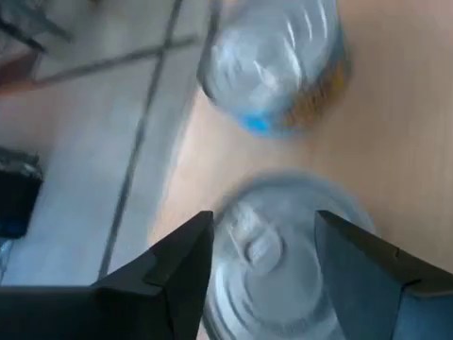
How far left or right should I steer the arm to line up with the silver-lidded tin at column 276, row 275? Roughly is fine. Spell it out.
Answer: five millimetres to the right
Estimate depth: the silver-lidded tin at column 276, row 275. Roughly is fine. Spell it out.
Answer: one hundred twenty-seven millimetres
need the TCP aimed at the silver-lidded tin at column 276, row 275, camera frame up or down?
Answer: down
